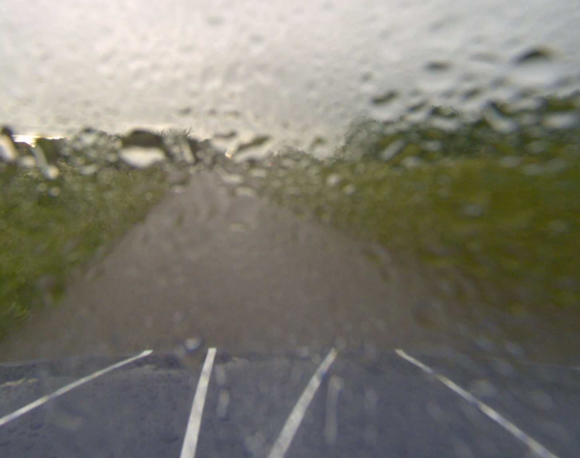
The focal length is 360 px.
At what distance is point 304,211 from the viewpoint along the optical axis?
1336 cm

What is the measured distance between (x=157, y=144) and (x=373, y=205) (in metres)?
54.1

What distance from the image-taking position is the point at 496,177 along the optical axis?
24.9 ft

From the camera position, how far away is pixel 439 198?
303 inches

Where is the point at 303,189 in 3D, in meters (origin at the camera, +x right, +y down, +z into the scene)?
(0.43, -1.86, 17.23)

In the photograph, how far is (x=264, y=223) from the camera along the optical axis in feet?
34.9

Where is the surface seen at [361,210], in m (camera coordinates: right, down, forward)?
(1.52, -0.47, 8.94)

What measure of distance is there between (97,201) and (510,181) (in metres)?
10.7

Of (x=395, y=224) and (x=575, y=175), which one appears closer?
(x=575, y=175)

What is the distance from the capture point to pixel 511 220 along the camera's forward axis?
5.95 meters

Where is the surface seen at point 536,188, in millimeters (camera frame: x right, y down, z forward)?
(3788, -721, 6781)

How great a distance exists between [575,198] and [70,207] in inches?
409

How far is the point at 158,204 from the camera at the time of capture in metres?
14.6

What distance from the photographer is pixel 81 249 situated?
19.5 feet

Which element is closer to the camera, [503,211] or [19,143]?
[503,211]

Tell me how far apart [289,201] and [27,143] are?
219 feet

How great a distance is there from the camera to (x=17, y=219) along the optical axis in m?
6.71

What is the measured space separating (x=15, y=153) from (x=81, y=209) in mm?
64890

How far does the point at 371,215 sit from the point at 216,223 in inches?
161

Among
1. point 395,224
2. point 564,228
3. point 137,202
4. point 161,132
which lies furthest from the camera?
point 161,132

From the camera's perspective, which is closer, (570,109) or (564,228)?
(564,228)

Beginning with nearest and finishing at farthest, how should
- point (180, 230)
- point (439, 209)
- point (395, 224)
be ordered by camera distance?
1. point (439, 209)
2. point (395, 224)
3. point (180, 230)

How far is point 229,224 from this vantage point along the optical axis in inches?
402
